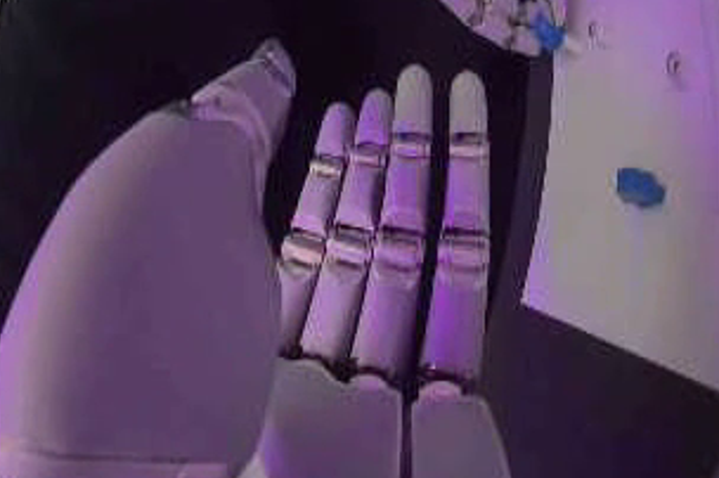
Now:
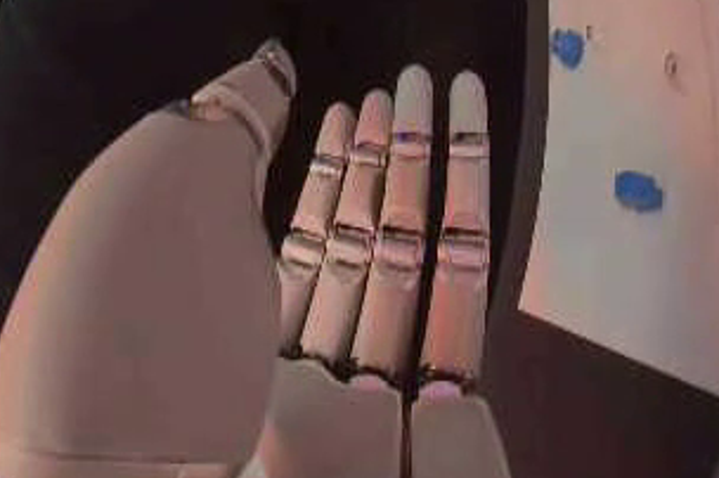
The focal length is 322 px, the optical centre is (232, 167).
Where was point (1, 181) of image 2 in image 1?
[4, 179]
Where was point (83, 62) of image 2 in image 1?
[86, 61]
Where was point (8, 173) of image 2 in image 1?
[11, 172]
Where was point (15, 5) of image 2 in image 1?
[17, 4]
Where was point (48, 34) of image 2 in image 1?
[50, 32]
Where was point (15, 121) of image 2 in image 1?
[18, 120]
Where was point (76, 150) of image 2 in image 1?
[79, 148]
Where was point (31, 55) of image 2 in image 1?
[34, 54]
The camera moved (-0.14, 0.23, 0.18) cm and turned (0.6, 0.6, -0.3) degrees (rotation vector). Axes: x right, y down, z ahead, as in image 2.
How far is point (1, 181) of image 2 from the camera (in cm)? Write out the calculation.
In image 1: (4, 179)
Lens distortion: too large to triangulate
Depth by eye ≈ 80.6 cm
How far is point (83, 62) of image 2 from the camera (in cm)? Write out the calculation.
In image 1: (86, 61)
Lens distortion: too large to triangulate
Depth by eye ≈ 72.2 cm
